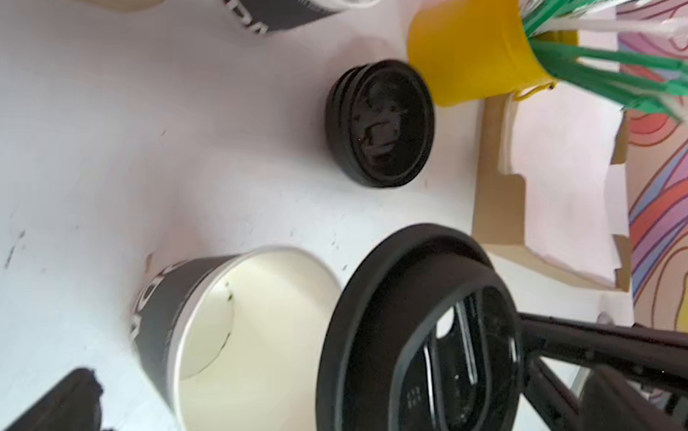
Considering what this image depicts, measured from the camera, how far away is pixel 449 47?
1.330 ft

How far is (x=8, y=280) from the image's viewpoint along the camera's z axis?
252 mm

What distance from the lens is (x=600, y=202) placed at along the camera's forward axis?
0.583m

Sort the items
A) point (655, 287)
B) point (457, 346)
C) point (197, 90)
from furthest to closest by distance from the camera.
point (655, 287) > point (197, 90) > point (457, 346)

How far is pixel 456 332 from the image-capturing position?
17.4cm

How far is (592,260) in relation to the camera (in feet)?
1.783

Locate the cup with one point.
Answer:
(242,357)

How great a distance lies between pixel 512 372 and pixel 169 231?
205mm

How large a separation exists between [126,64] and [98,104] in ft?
0.093

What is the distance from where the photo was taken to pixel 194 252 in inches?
12.30

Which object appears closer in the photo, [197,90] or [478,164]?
[197,90]

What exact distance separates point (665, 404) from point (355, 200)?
0.240 meters

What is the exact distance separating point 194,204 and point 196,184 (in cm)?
1.2

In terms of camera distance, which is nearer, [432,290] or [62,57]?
[432,290]

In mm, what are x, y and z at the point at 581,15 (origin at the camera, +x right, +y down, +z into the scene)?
(198, -156, 393)

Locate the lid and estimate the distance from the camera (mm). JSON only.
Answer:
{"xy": [418, 374], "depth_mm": 159}

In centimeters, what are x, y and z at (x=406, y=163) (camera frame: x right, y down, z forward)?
(4.8, -4.0, 38.3)

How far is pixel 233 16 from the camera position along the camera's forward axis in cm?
31.1

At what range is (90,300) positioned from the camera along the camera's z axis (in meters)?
0.276
